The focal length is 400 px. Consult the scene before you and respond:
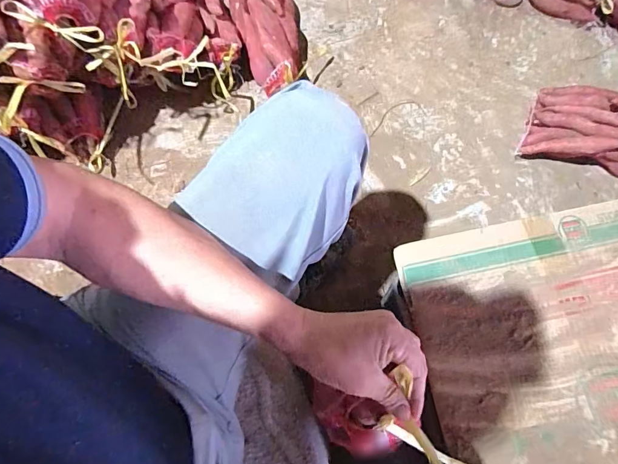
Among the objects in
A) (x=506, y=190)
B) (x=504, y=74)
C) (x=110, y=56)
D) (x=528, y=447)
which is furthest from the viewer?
(x=504, y=74)

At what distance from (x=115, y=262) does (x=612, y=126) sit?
3.063 feet

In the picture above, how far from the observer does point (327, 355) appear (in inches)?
13.25

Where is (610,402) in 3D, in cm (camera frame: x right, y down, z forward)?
(34.3, 19.4, 43.4)

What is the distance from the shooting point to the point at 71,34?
680 mm

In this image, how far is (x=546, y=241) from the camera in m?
0.492

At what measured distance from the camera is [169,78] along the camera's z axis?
3.161 ft

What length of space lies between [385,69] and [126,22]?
567 millimetres

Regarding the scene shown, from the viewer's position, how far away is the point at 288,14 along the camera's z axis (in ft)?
3.231

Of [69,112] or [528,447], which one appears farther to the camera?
[69,112]

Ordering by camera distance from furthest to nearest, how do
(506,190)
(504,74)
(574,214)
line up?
1. (504,74)
2. (506,190)
3. (574,214)

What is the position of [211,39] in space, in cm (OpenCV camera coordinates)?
(-20.4, -40.8, 88.0)

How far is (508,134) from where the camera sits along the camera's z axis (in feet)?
2.977

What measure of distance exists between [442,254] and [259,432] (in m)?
0.330

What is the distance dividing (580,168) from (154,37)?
942 mm

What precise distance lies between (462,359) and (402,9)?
0.937 m

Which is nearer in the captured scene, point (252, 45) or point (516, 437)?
point (516, 437)

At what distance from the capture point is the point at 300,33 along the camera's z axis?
101.1 cm

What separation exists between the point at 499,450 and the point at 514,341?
0.120m

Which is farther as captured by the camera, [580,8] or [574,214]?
[580,8]

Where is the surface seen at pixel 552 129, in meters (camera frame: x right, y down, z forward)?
(0.523, -0.219, 0.829)

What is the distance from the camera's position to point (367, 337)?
33.7cm

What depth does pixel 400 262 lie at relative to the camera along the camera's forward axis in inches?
19.70
